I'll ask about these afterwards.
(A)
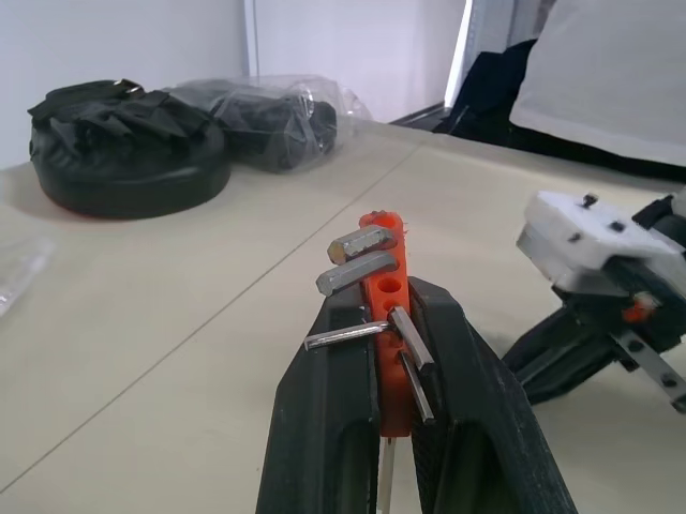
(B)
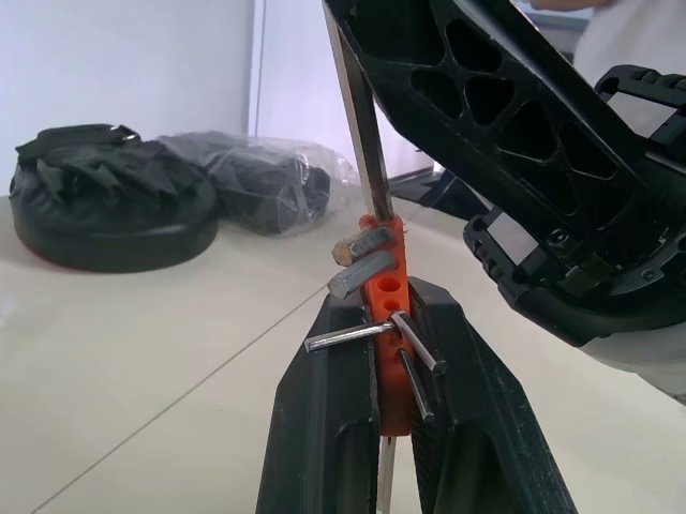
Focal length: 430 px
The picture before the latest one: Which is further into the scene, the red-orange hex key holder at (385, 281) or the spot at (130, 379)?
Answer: spot at (130, 379)
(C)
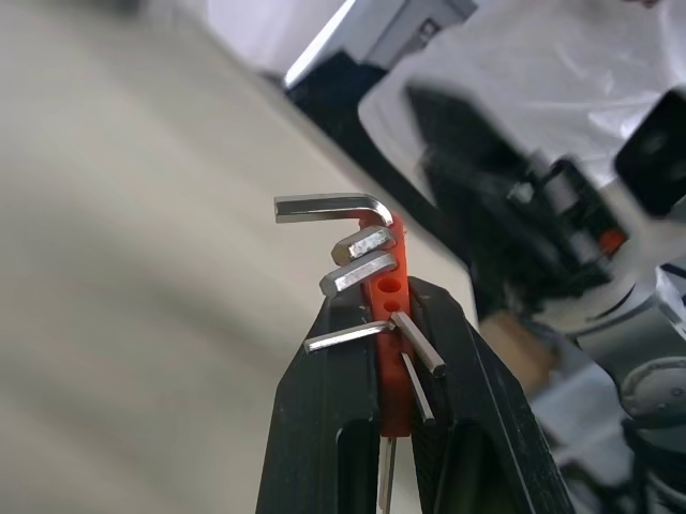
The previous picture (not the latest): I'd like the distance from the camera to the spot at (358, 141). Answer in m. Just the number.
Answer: 0.075
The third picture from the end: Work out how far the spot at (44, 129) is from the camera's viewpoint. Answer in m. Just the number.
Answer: 0.443
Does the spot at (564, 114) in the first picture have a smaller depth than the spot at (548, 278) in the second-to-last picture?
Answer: No.
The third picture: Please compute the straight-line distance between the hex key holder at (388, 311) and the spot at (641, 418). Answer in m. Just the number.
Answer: 0.251
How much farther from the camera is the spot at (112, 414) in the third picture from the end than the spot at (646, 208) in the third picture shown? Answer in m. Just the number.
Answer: 0.059
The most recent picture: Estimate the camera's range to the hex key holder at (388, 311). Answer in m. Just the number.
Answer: 0.082
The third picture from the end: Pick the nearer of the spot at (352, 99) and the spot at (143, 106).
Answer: spot at (143, 106)
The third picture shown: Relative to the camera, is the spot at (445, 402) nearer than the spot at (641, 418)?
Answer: Yes.
